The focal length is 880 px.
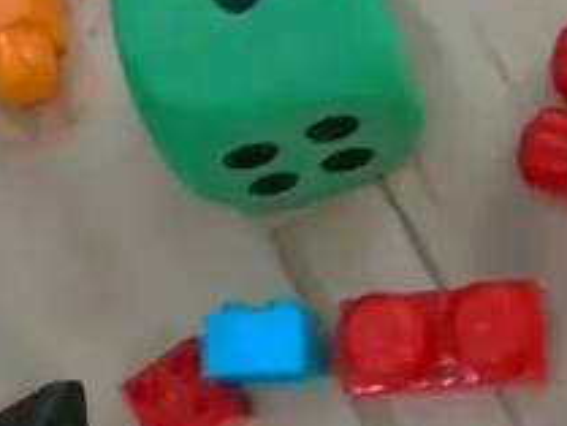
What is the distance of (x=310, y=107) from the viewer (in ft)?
0.814

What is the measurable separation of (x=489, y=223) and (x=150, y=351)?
0.416ft

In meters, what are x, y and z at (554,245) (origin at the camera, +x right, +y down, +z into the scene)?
(0.088, 0.011, 0.286)

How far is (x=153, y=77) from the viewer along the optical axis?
0.828ft

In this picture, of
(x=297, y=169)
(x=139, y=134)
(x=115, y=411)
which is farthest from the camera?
(x=139, y=134)

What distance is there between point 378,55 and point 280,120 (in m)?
0.032

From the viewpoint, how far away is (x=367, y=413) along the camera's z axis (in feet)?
0.942

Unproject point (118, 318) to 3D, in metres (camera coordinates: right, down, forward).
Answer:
(-0.061, 0.039, 0.322)

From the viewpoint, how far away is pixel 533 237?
28.9 cm

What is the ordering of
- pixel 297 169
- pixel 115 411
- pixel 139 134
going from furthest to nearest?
pixel 139 134, pixel 115 411, pixel 297 169

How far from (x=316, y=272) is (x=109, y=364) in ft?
0.271

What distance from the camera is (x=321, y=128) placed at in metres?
0.259

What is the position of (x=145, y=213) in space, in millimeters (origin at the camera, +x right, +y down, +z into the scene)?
(-52, 0, 331)

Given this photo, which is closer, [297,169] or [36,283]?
[297,169]

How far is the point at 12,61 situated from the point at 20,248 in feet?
0.232

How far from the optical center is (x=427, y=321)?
0.261 m

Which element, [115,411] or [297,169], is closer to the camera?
[297,169]

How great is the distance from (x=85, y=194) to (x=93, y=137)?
0.023 metres

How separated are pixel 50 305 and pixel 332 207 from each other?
113 mm

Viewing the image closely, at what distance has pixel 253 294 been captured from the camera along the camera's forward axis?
1.018 ft

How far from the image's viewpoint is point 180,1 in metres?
0.257

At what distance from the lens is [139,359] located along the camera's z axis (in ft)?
1.034
